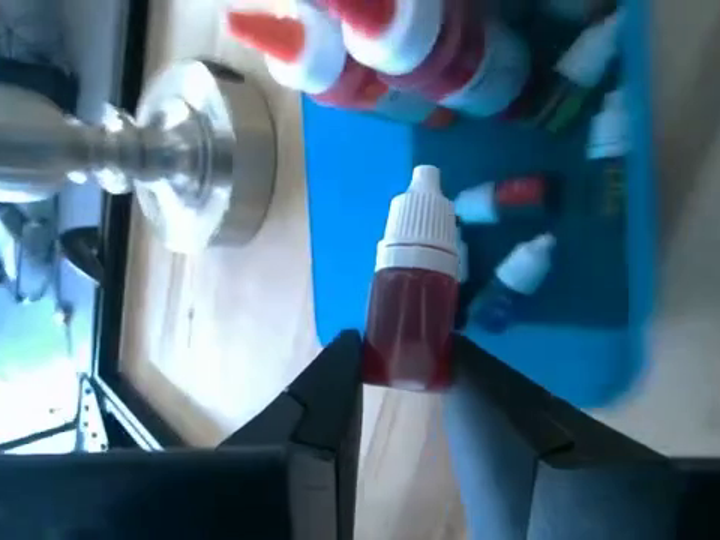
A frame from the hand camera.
please estimate depth for the blue tray at (x=624, y=230)
Tell me briefly. Roughly 188 mm.
Next: the surface at (x=533, y=119) or the small red dropper bottle at (x=413, y=293), which is closer to the camera? Tell me briefly. The small red dropper bottle at (x=413, y=293).
Guess how far the surface at (x=579, y=414) is from the lens. Tell me briefly. I'd say 69 mm.
Depth reading at the surface at (x=177, y=422)? Tell me briefly. Maybe 427 mm.
how far away is the surface at (x=389, y=290) from the camera in this shot
Tell me briefly. It's about 98 mm away.
Report the depth value at the surface at (x=470, y=42). Tell me briefly. Close to 153 mm.
what is distance of the surface at (x=578, y=168) to the camera
Tell me briefly. 196 mm.
